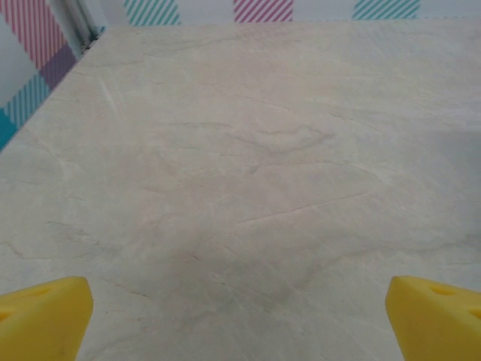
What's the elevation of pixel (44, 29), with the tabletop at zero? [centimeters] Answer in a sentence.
Its height is 2.0 centimeters.
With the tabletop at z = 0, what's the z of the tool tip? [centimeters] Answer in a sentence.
The drop is 9.7 centimeters.
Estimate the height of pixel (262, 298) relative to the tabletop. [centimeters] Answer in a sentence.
Its height is 0.0 centimeters.
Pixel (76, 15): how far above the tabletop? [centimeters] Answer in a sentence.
It's 1.7 centimeters up.
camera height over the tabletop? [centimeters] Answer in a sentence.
The camera is at 19.1 centimeters.
